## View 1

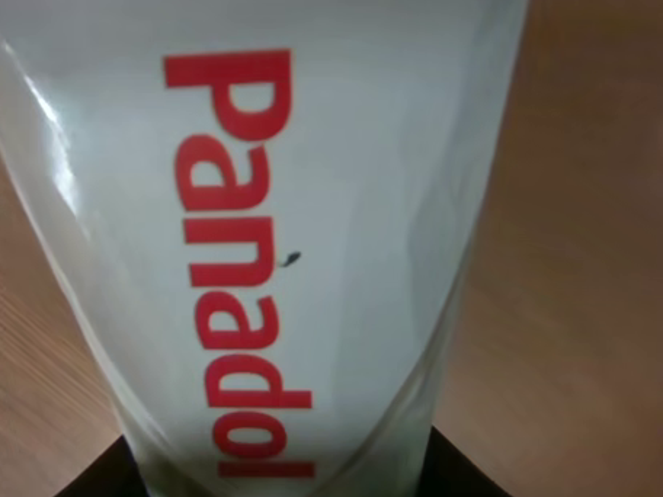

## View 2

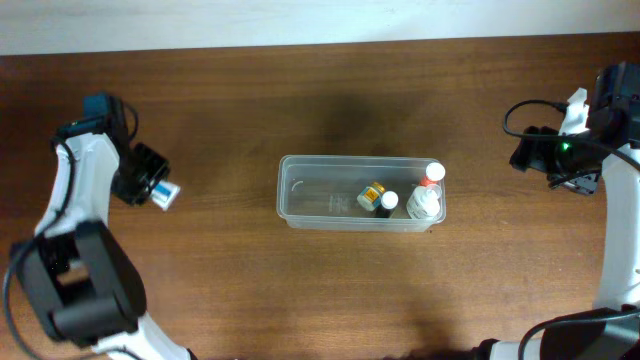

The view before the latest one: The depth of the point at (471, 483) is 6 cm.
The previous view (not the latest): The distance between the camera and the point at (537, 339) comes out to 20 cm.
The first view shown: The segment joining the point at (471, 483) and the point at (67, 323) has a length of 15 cm.
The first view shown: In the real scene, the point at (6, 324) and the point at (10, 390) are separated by 3 cm, point to point.
